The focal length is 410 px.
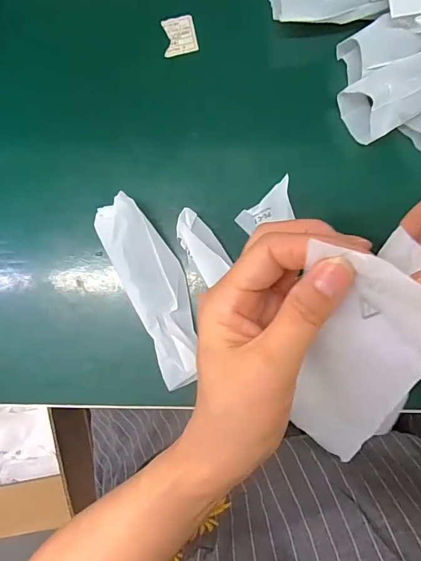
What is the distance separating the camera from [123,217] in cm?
29.2

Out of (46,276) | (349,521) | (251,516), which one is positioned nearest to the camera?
(349,521)

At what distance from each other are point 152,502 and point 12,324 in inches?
7.94

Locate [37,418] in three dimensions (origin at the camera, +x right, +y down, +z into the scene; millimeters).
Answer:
(-346, 277, 812)

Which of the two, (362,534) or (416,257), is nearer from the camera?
(416,257)

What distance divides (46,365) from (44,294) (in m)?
0.059

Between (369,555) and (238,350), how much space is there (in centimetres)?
12.9

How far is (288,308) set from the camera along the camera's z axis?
176 millimetres

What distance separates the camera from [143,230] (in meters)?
0.297

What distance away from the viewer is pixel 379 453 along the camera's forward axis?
271 mm

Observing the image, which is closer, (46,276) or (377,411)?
(377,411)

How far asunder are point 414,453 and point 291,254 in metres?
0.194

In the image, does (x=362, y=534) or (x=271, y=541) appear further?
(x=271, y=541)

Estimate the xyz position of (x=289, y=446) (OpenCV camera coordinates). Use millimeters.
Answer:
(53, 112, 274)

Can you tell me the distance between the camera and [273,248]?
181mm

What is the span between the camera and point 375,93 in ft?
0.918

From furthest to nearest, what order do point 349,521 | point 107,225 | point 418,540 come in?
point 107,225, point 349,521, point 418,540

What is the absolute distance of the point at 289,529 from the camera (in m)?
0.242

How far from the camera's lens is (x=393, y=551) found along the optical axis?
0.197 meters

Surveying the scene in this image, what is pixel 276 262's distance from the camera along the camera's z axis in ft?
0.598

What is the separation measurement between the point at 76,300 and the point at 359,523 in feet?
0.818

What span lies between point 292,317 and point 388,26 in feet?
0.826

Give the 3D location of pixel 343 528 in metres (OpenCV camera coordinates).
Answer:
(0.073, 0.137, 0.224)
